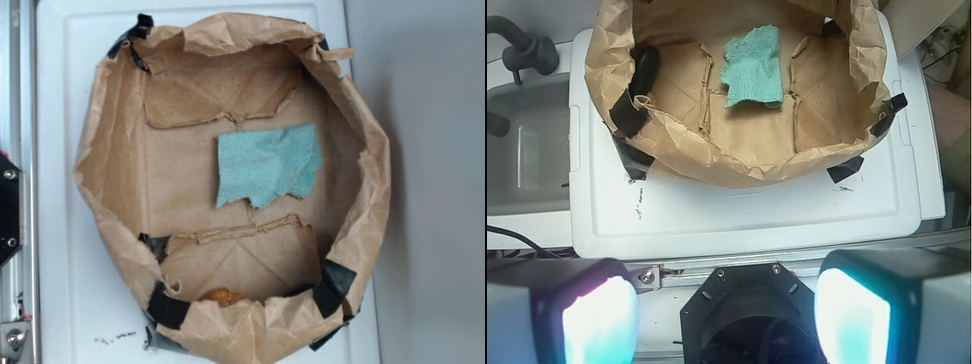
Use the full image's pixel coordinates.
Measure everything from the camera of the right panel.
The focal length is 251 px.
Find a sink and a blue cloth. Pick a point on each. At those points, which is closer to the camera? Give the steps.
Sink: pixel (528, 145), depth ≈ 31.1 cm
Blue cloth: pixel (752, 67), depth ≈ 28.0 cm
Comparison: 28.0 < 31.1
Answer: blue cloth
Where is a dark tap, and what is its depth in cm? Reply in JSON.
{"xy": [521, 45], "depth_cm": 26.7}
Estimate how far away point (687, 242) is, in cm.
28.8
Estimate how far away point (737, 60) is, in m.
0.282
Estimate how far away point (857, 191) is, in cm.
29.0
